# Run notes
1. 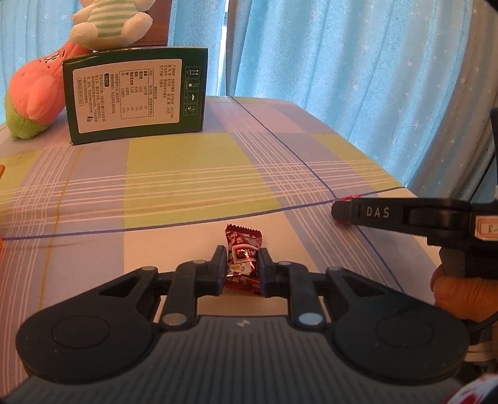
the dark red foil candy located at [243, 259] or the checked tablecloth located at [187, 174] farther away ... the checked tablecloth
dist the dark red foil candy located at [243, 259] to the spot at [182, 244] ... 59 mm
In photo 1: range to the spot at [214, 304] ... 143 mm
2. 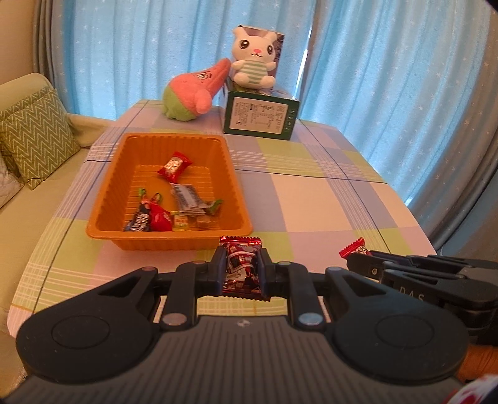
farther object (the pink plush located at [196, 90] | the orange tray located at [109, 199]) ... the pink plush
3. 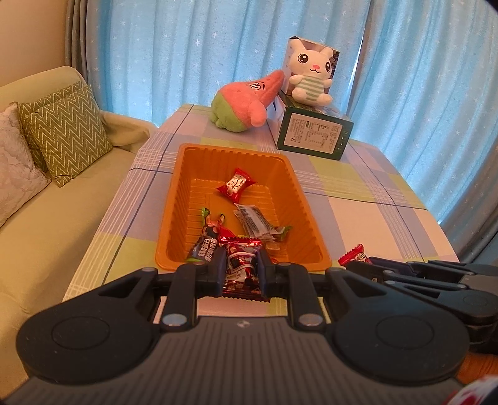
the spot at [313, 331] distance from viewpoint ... 55 mm
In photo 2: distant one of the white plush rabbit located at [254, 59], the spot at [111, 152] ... the white plush rabbit located at [254, 59]
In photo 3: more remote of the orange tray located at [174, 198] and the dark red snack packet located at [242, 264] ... the orange tray
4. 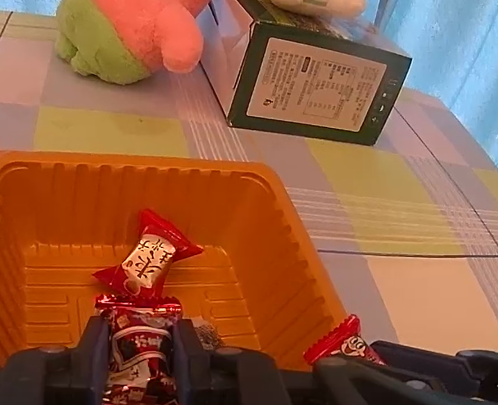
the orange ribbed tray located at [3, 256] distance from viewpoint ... 249 mm
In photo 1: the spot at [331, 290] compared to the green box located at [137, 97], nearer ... the spot at [331, 290]
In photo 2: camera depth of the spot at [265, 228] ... 396 mm
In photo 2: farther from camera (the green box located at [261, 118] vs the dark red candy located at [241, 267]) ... the green box
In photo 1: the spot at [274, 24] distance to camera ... 513 mm
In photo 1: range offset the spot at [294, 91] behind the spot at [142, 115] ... 324 mm
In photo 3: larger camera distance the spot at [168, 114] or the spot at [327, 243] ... the spot at [168, 114]
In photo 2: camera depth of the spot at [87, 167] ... 423 mm
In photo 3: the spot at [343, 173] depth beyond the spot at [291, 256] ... 253 mm
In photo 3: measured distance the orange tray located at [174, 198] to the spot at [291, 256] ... 194 mm
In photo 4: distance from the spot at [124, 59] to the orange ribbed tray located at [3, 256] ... 304 mm
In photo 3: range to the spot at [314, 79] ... 539 mm
